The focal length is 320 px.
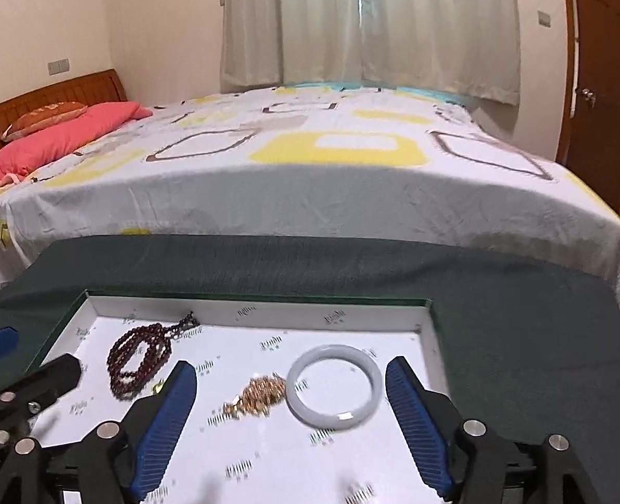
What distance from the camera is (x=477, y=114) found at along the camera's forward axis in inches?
58.43

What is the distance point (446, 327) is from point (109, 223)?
0.538 metres

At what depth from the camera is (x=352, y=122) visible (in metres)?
0.667

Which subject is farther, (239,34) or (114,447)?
(239,34)

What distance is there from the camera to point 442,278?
32.8 centimetres

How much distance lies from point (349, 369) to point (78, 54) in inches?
90.33

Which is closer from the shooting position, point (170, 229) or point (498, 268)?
point (498, 268)

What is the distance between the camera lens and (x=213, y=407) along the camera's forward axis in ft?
0.653

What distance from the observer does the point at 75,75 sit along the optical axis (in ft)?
4.455

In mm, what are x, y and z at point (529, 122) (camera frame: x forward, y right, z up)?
(1432, 1293, 794)

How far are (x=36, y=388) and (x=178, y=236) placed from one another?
1.197 ft

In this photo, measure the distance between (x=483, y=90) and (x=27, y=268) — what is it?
1.934m

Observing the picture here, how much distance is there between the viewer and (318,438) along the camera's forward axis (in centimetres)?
17.9

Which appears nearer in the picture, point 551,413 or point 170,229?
point 551,413

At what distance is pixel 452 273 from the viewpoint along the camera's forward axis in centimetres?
33.4

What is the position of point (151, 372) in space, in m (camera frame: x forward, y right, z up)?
(0.217, -0.126, -0.093)

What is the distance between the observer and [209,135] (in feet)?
2.220

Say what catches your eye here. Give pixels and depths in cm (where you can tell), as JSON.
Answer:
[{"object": "white bangle", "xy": [334, 386]}, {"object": "patterned sheet", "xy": [313, 170], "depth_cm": 39.9}, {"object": "gold chain", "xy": [258, 396]}, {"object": "shallow white-lined tray", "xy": [426, 325], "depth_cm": 23.4}, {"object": "dark red bead necklace", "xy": [135, 359]}, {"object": "dark green cloth", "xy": [546, 340], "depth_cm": 24.0}]
